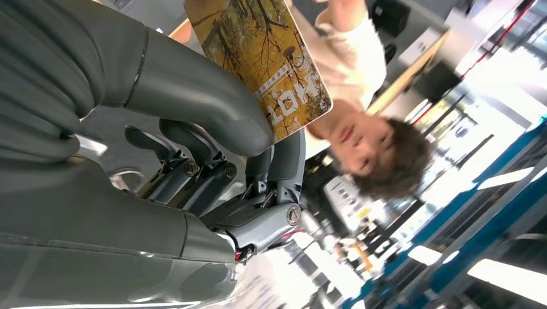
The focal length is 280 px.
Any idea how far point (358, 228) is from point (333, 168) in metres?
0.47 m
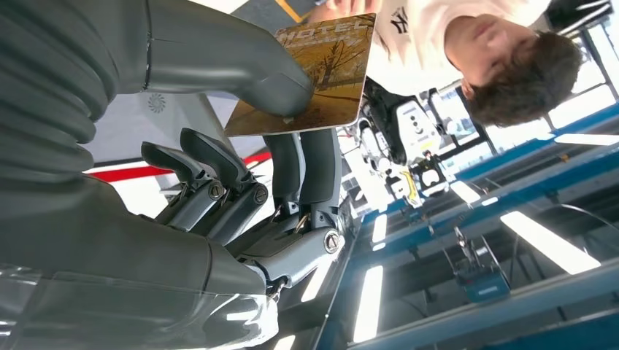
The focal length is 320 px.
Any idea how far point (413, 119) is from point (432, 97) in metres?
0.29 m
